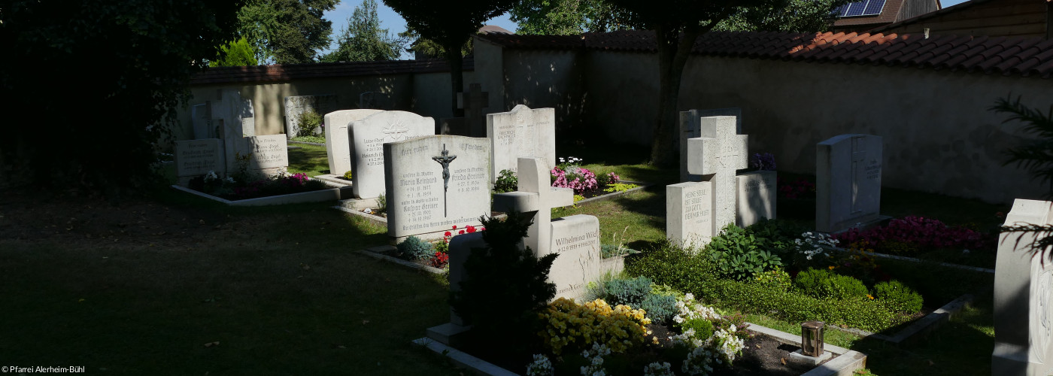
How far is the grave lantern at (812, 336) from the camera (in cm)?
610.5
